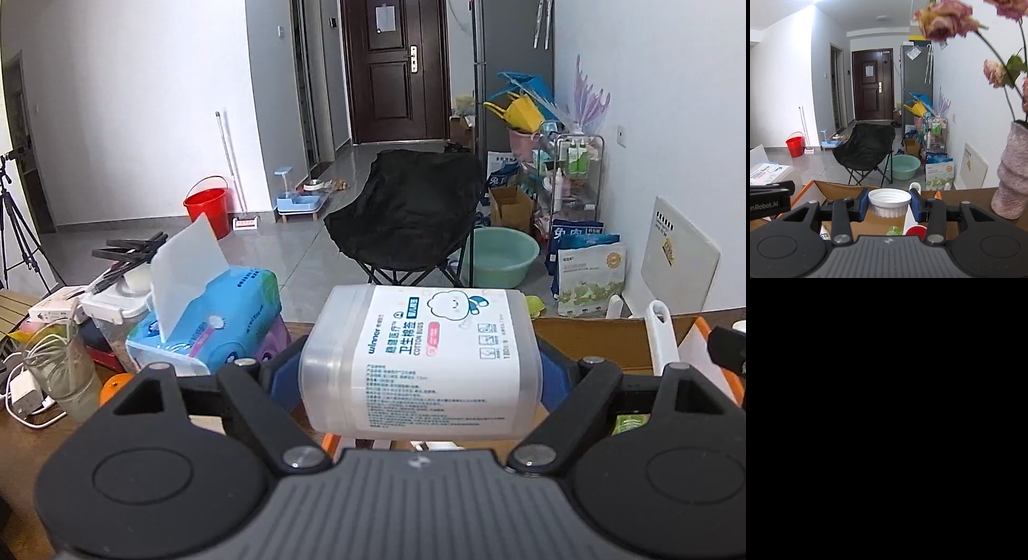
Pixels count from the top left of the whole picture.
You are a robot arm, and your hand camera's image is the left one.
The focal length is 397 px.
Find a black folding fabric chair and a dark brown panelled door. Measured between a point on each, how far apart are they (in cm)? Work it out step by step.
Black folding fabric chair: at (407, 204), depth: about 159.9 cm
Dark brown panelled door: at (393, 48), depth: about 401.8 cm
Offset in the image plane: about 201.5 cm
Depth offset = 401.8 - 159.9 = 241.9 cm
Total distance = sqrt(offset in the image plane^2 + depth offset^2) = sqrt(201.5^2 + 241.9^2) = 314.8 cm
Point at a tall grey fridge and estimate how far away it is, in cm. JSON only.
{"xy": [510, 48], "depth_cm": 245.7}
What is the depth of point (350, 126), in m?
4.426
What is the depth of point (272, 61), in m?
2.482
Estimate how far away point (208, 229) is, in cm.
33.3
